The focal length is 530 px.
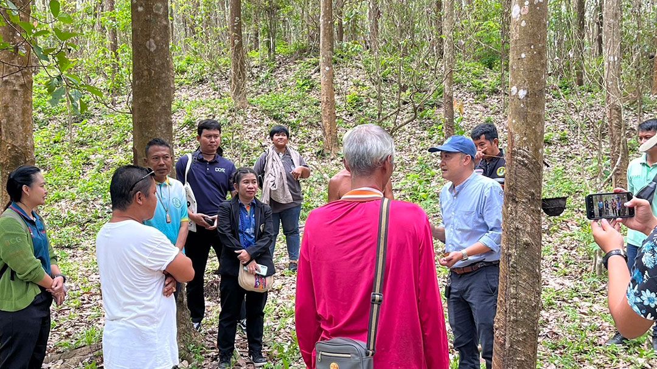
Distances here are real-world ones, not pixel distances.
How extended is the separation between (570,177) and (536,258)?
907 centimetres

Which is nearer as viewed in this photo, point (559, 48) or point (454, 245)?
point (454, 245)

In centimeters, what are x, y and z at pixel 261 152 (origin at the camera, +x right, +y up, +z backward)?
(-171, 82, -1342)

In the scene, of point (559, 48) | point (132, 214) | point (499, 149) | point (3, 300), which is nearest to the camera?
point (132, 214)

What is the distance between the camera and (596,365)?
5.11m

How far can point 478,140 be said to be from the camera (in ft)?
17.1

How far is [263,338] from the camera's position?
5.75m

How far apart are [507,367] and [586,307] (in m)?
3.70

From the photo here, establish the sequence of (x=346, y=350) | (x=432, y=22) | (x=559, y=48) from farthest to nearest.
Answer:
1. (x=432, y=22)
2. (x=559, y=48)
3. (x=346, y=350)

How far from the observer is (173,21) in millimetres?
24406

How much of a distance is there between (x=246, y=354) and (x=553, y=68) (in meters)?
10.7

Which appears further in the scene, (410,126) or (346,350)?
(410,126)

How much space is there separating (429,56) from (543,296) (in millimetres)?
7782

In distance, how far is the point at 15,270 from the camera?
399 centimetres

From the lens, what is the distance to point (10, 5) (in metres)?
3.35

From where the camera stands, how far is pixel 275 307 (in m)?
6.68

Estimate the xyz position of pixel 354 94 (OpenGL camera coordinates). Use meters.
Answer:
(0.78, 2.70, -15.86)

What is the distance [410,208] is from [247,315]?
10.7 feet

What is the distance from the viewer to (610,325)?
595cm

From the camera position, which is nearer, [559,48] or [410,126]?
[559,48]

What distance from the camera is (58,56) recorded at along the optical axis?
344cm

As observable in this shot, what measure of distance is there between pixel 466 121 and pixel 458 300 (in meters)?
10.8

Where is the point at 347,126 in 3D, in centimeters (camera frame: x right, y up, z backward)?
(52, 164, -1483)
